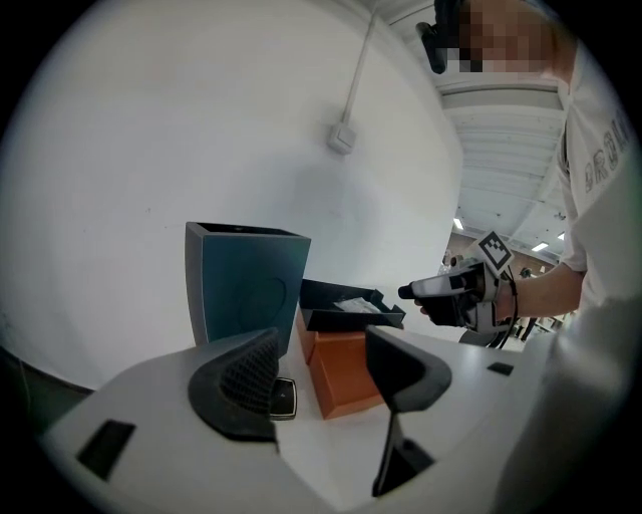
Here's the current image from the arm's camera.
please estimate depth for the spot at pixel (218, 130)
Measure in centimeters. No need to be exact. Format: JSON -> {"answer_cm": 28}
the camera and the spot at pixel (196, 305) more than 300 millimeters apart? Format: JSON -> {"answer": false}
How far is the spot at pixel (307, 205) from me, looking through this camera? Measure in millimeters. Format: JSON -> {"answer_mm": 481}
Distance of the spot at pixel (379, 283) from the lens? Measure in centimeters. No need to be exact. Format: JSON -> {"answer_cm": 88}
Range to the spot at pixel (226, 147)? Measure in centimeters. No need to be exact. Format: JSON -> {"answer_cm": 30}
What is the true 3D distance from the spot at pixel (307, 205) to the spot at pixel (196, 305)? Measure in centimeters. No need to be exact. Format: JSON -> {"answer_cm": 42}
